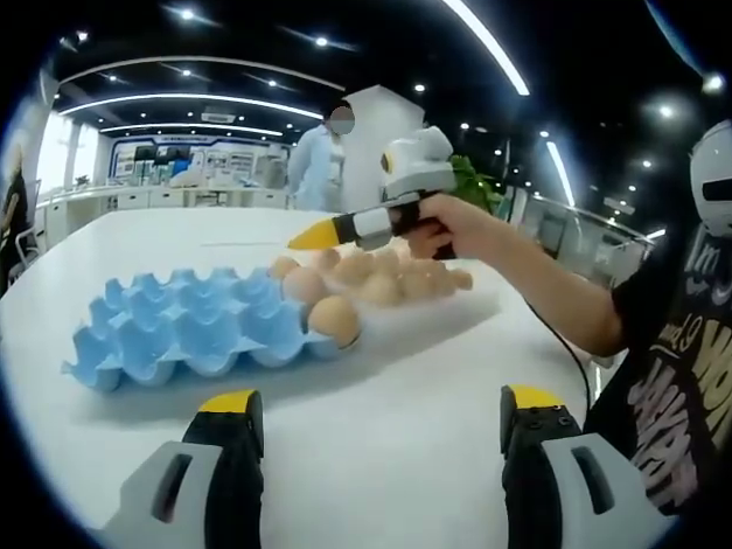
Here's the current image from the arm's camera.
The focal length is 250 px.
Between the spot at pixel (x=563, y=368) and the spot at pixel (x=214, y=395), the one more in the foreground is the spot at pixel (x=214, y=395).
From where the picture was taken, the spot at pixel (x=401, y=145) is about 247 mm away.
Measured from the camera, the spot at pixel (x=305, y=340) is 155 mm away.
